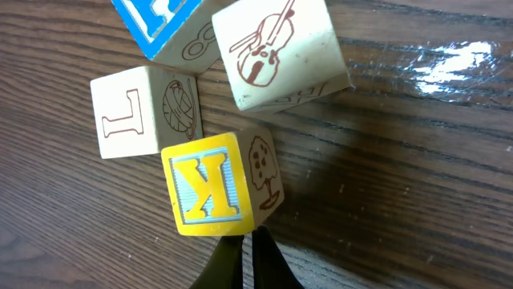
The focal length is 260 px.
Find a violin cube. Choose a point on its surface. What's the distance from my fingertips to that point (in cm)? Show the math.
Where the fingertips would meet: pixel (253, 239), depth ~ 9.5 cm
Violin cube: pixel (278, 45), depth ~ 6.8 cm
Ahead = object depth - fingertip depth = 6.8 - 9.5 = -2.7 cm
Right of the fingertips ~ 0.7 cm
Down from the fingertips ~ -6.0 cm
Straight-line distance = sqrt(ahead**2 + right**2 + down**2) = sqrt((-2.7)**2 + 0.7**2 + (-6.0)**2) = 6.6 cm
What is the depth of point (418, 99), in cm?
8.3
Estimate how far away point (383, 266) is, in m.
0.09
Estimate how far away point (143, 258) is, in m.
0.14
